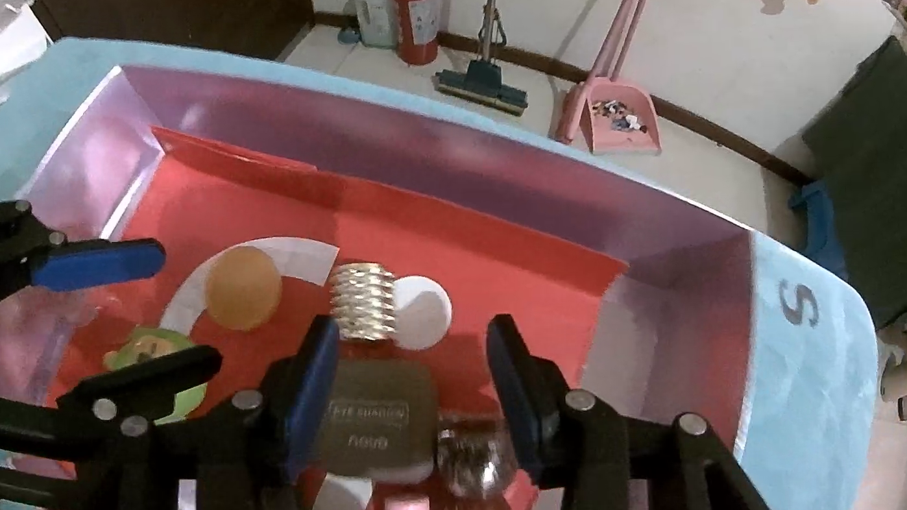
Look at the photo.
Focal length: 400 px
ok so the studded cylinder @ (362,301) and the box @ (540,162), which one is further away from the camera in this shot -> Farther: the studded cylinder
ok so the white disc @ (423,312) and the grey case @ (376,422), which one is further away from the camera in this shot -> Farther: the white disc
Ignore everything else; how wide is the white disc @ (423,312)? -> Maybe 24 mm.
